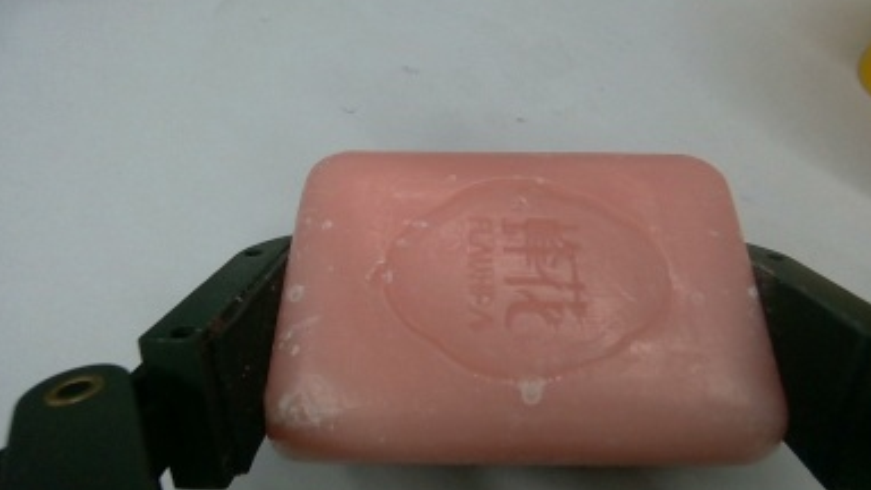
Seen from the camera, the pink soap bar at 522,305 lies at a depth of 70 mm.
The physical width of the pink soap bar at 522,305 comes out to 47 mm.
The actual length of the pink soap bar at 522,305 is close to 71 mm.
